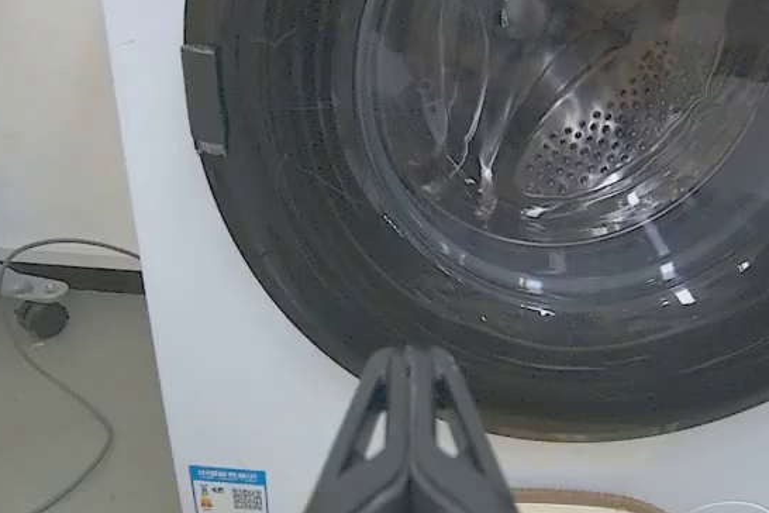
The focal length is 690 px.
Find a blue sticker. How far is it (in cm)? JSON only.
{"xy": [227, 488], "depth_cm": 62.9}
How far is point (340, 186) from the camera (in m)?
0.462
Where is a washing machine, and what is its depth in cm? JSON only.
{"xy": [590, 103], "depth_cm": 48.7}
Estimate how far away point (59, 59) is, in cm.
96.7
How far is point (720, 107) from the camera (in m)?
0.473
